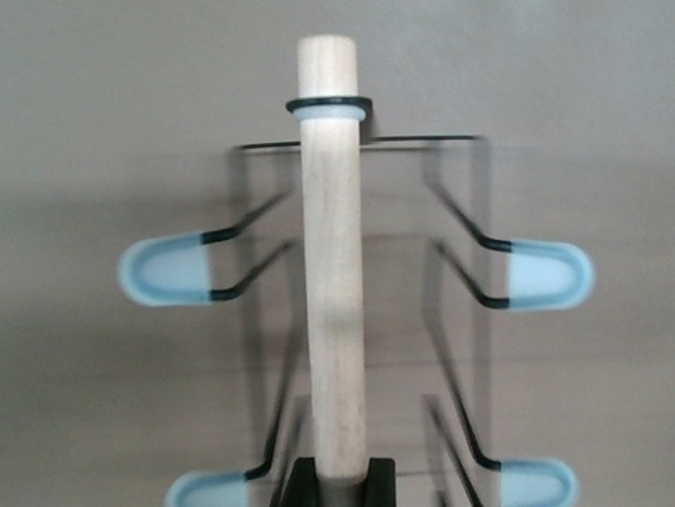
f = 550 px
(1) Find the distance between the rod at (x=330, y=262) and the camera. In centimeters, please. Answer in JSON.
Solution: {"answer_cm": 13.5}
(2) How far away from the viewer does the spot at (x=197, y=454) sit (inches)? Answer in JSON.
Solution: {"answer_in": 15.6}
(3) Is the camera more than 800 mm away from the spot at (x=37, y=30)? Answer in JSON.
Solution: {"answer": false}
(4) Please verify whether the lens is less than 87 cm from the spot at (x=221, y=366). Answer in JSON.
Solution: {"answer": true}
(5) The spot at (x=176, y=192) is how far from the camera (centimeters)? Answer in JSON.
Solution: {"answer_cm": 35.1}
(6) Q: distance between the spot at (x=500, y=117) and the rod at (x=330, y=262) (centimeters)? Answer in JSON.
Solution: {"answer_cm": 24.7}
